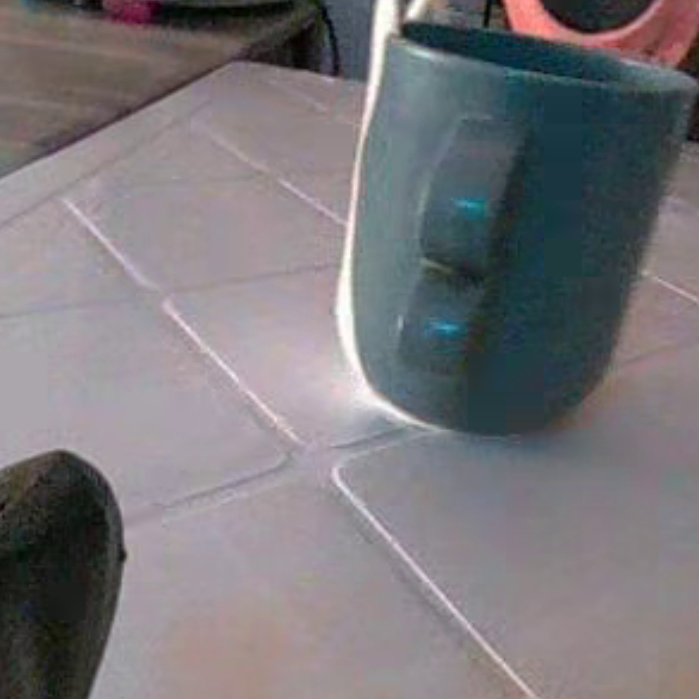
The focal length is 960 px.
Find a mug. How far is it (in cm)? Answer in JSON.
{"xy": [514, 156], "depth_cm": 20.2}
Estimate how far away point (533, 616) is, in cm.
18.4
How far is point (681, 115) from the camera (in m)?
0.21
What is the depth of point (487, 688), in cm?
16.6
